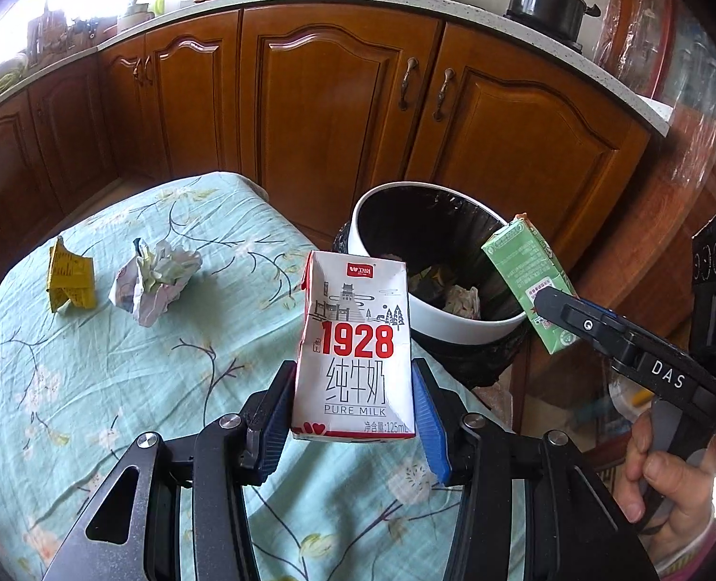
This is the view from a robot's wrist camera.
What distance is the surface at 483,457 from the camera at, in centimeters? 6.1 centimeters
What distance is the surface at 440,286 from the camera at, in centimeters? 34.3 centimeters
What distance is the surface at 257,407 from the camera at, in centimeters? 8.4 centimeters
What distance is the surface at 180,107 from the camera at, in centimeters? 64.4 centimeters
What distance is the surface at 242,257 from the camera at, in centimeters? 24.4 centimeters
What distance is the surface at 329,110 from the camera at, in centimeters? 54.0 centimeters
